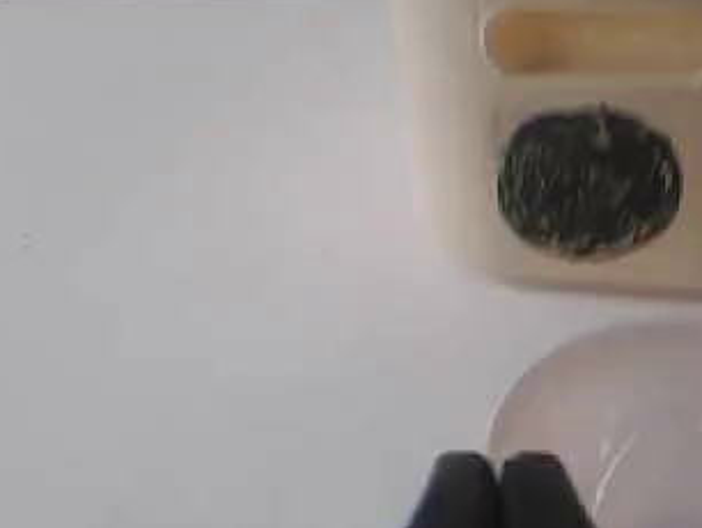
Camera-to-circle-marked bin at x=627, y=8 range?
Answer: 13.9 inches.
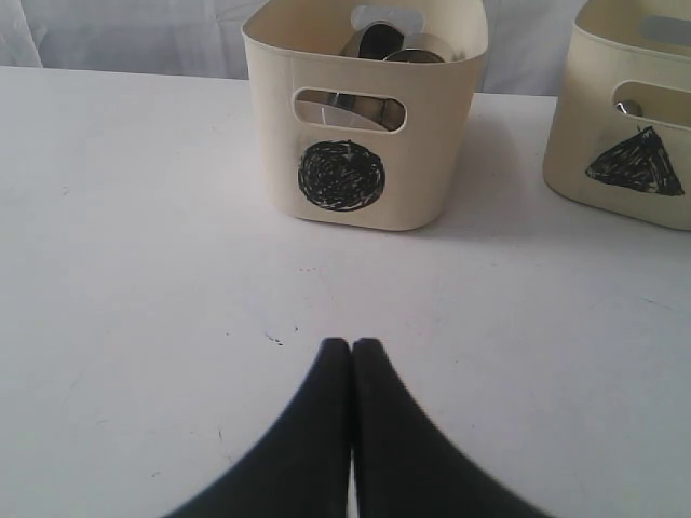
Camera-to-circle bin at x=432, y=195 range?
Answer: 16.5 inches.
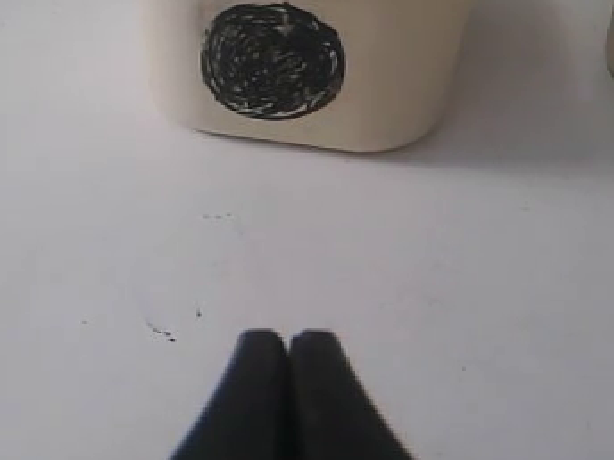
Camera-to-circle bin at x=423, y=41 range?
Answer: 15.4 inches.
